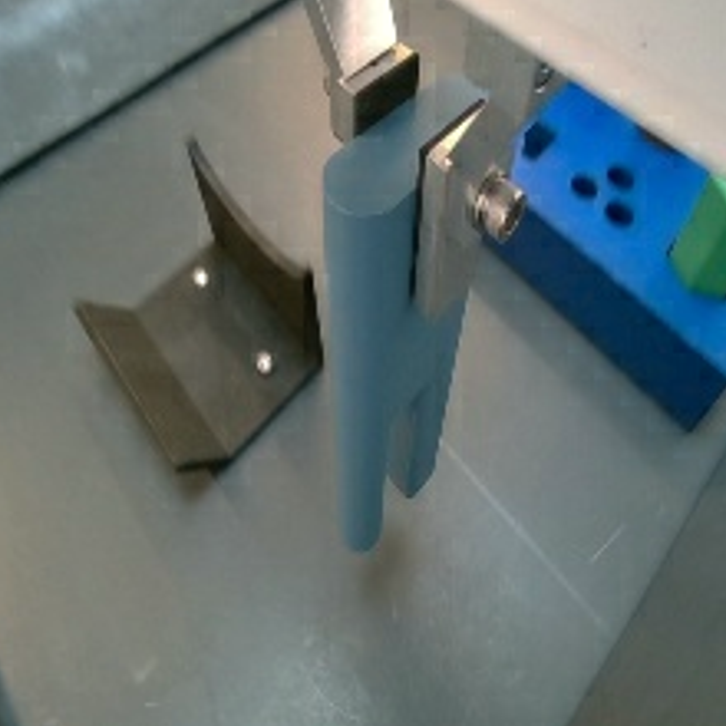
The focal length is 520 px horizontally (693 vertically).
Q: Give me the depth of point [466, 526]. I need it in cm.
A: 29.8 cm.
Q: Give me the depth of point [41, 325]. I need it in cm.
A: 36.9 cm.
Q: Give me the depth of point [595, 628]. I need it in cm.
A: 27.2 cm.
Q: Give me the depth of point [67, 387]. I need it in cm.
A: 34.6 cm.
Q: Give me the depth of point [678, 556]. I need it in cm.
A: 27.4 cm.
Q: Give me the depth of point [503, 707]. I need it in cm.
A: 25.9 cm.
